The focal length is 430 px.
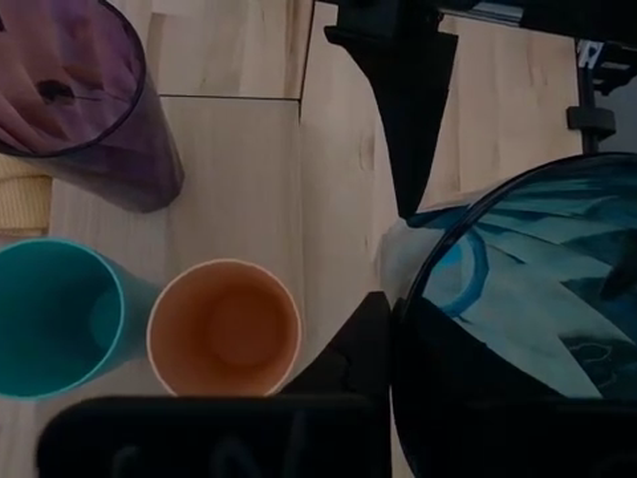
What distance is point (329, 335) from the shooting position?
15.54 inches

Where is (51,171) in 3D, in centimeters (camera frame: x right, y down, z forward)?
(-13.3, -3.3, 22.7)

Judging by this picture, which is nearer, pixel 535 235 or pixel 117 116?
pixel 535 235

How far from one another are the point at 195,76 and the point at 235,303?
0.234m

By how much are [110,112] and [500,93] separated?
1.278 ft

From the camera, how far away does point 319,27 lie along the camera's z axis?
1.505 feet

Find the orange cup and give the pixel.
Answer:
[226, 329]

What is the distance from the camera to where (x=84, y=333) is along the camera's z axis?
0.320m

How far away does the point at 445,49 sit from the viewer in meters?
0.165

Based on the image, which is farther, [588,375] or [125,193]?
[125,193]

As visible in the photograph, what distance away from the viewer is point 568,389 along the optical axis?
129 millimetres

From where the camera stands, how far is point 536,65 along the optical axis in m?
0.480

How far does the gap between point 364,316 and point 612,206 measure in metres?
0.079

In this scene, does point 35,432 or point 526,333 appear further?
point 35,432

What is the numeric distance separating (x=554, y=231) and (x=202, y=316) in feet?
0.808

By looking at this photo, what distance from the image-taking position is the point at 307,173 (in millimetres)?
423

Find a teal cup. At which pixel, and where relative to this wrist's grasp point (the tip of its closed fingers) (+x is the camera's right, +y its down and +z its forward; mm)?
[31,319], offset (-185, 26, 153)

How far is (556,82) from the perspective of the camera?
47.9cm

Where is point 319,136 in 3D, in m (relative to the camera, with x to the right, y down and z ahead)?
(0.001, -0.103, 0.433)
